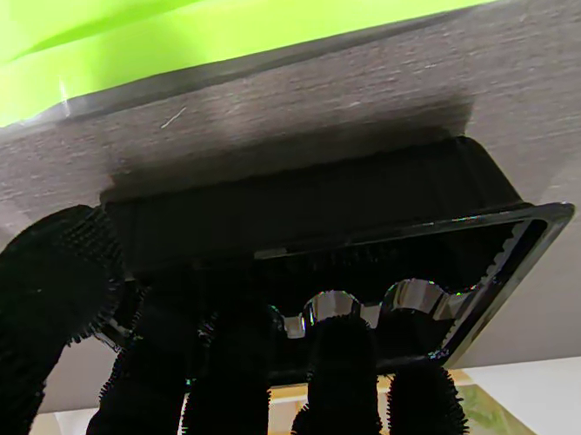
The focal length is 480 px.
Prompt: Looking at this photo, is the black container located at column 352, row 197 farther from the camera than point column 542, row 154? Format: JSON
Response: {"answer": false}

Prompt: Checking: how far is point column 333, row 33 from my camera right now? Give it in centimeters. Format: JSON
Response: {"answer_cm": 11.3}

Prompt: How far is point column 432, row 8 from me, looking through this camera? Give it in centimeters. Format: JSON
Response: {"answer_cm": 11.3}

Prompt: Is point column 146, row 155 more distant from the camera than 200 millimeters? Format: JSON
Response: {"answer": false}

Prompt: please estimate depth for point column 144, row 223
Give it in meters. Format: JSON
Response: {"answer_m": 0.137}

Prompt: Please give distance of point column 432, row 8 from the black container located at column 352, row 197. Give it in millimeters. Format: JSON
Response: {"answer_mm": 46}

